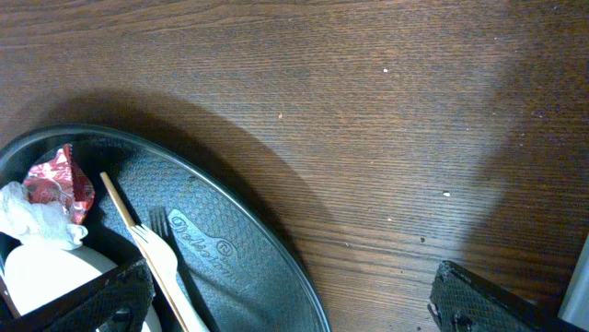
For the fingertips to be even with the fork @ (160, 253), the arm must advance 0.125 metres.
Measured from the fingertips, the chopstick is 0.210 metres away.
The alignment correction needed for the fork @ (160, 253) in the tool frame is 0.111 metres to the left and 0.100 metres down.
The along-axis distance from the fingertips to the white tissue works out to 0.126 metres.
